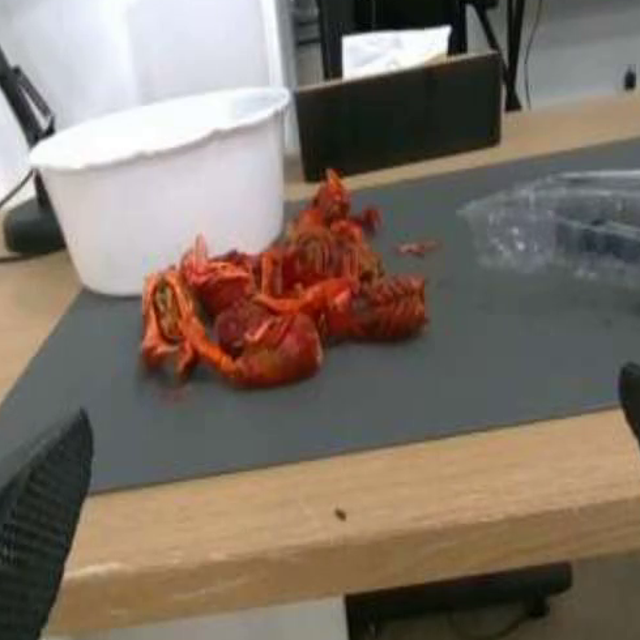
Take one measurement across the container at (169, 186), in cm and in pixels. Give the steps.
True size ≈ 18.6 cm
Opposite edges: (61, 225), (282, 147)
Size in the image = √((282 - 61)² + (225 - 147)²) = 234 px
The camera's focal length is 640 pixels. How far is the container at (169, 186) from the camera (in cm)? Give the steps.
Distance = focal length × true size / size in the image = 640 × 18.6 / 234 = 50.9 cm
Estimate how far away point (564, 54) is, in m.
2.84
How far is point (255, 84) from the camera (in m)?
0.81
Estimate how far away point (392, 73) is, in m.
0.69
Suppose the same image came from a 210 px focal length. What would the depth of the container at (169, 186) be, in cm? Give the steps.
Distance = focal length × true size / size in the image = 210 × 18.6 / 234 = 16.7 cm
